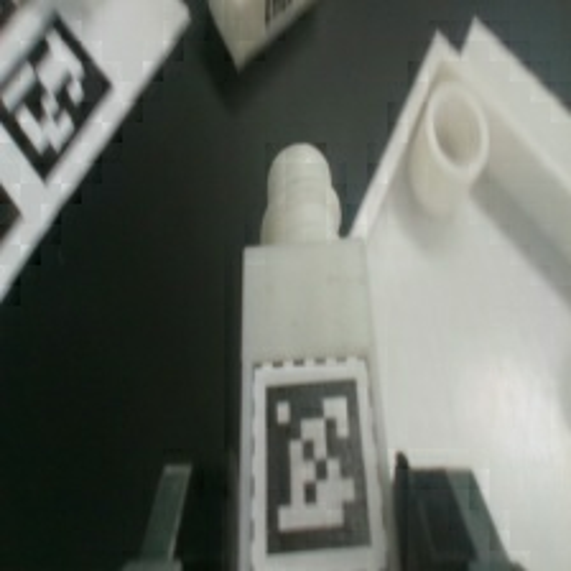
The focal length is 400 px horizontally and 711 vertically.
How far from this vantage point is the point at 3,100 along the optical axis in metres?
0.22

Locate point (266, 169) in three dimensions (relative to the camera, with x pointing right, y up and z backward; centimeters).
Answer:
(-1.3, 3.5, -22.5)

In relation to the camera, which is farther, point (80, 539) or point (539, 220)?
point (539, 220)

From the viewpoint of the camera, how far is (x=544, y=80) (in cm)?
25.3

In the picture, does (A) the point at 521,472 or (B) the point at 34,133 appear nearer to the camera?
(A) the point at 521,472

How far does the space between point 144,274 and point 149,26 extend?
0.09 meters

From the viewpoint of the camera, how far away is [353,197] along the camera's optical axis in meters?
0.22

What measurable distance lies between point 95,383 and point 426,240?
17.4cm

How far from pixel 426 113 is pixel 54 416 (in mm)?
200

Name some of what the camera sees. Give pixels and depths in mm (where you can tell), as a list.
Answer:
- white leg (307,319)
- round socket (455,133): 225 mm

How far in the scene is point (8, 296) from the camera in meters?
0.20

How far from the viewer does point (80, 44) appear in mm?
232

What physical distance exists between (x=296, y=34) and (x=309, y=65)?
15 mm

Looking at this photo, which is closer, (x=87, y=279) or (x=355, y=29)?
(x=87, y=279)

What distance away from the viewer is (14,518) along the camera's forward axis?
17.5cm

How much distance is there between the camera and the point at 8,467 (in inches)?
7.06

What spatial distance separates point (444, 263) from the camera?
21.9 cm

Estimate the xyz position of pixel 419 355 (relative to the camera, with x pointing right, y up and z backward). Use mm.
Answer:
(66, -21, -206)
